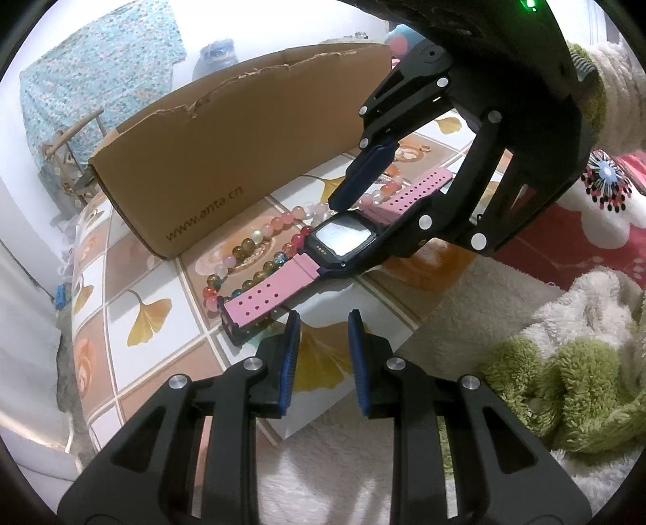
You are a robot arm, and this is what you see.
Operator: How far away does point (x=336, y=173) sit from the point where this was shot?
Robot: It's roughly 22.6 cm from the lens.
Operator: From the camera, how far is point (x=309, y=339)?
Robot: It's about 13.0 cm away.
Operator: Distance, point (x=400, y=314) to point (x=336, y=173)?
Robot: 14.9 cm
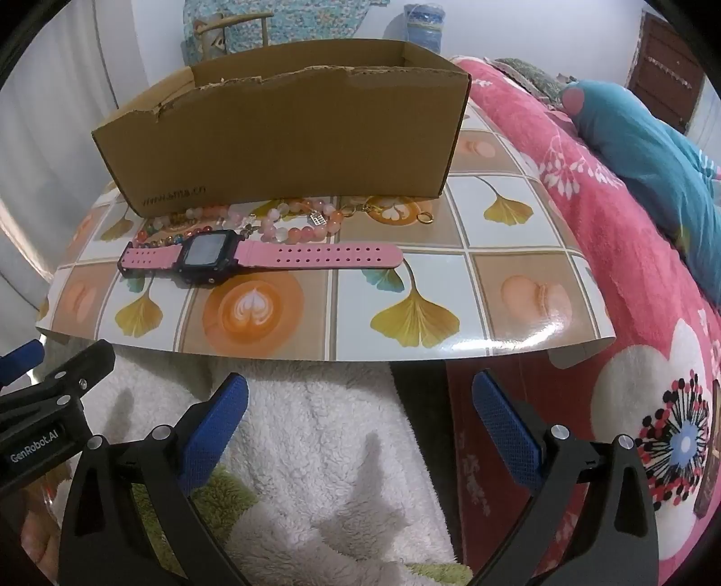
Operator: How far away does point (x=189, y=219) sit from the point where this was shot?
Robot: It's roughly 23.6 cm from the lens.
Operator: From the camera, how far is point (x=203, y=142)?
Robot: It's about 17.6 cm away.
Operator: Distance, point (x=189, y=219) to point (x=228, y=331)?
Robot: 14.7 cm
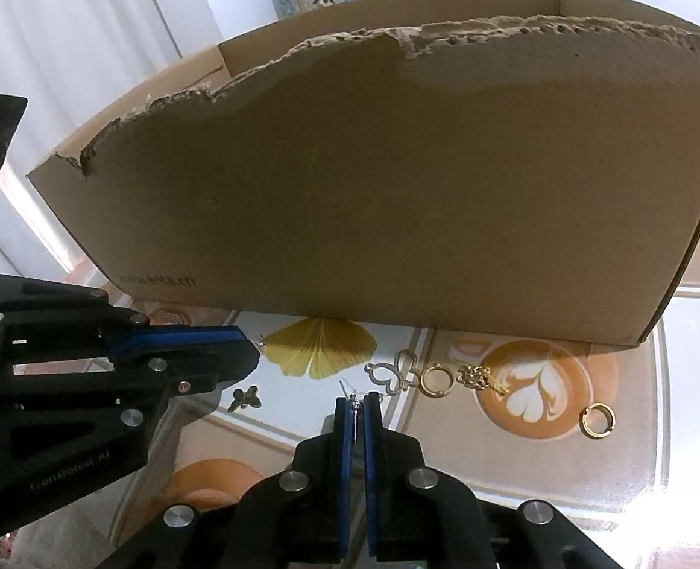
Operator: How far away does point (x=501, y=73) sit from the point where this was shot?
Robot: It's roughly 6.4 cm from the lens.
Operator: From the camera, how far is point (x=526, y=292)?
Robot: It's about 11.3 cm away.
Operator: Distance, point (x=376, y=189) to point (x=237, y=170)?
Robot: 4.4 cm
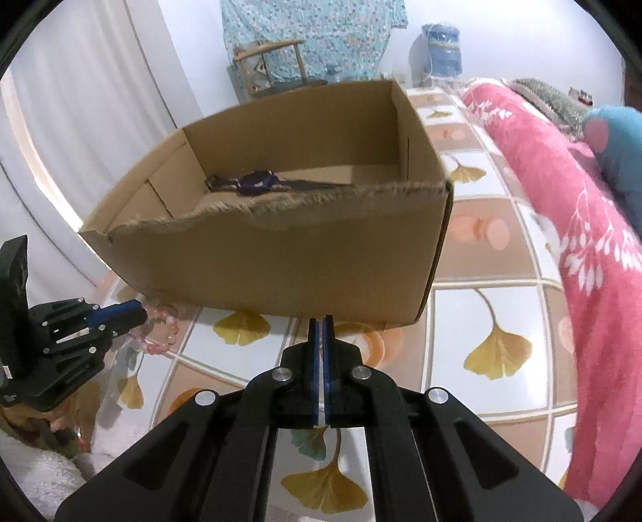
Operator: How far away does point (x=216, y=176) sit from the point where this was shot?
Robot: It's roughly 34.6 cm from the lens.
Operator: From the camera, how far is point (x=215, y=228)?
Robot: It's about 11.0 cm away.
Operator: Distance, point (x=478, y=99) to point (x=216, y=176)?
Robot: 58.4 cm
